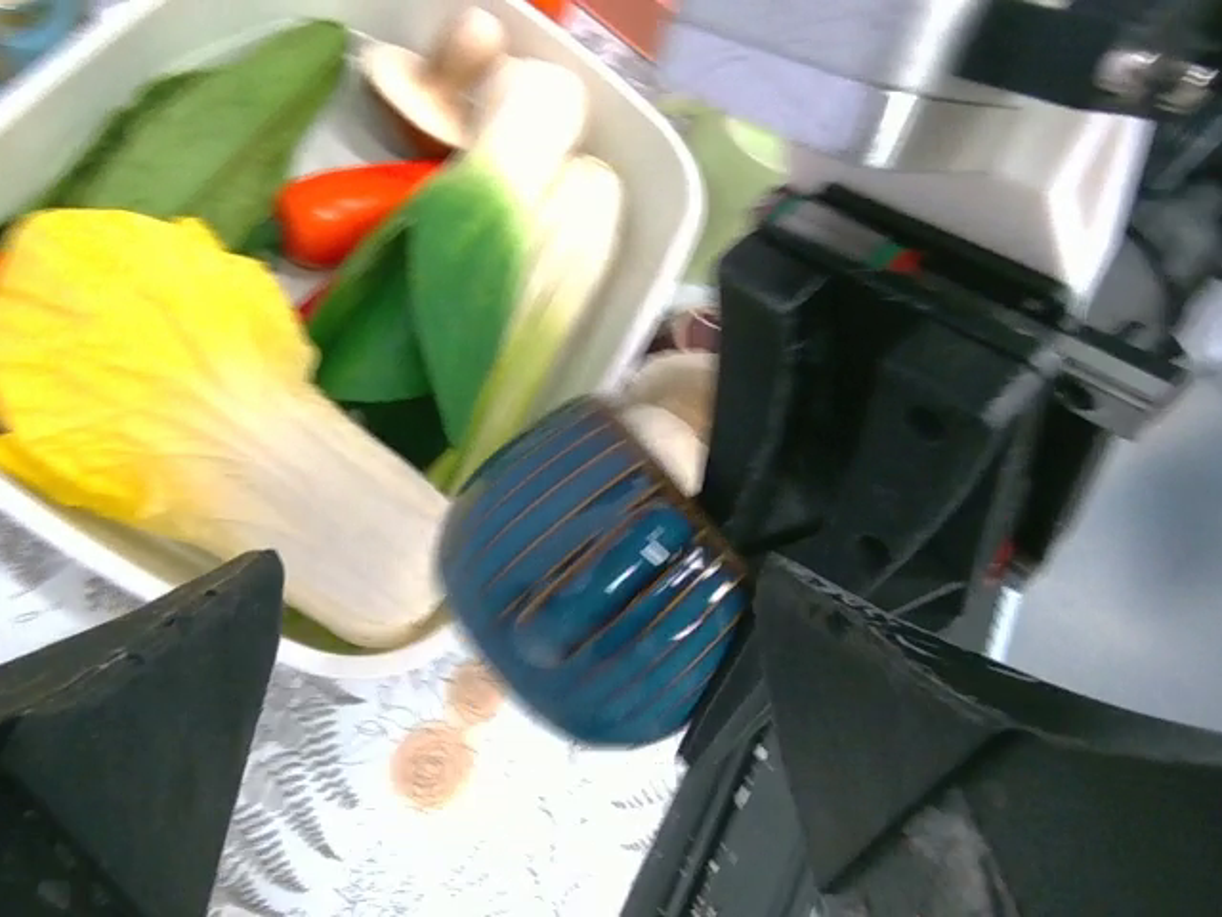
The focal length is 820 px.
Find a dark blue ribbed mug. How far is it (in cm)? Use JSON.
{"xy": [589, 564], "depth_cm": 17.5}
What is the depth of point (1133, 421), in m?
0.129
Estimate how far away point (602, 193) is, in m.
0.459
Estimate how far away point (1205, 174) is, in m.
0.158
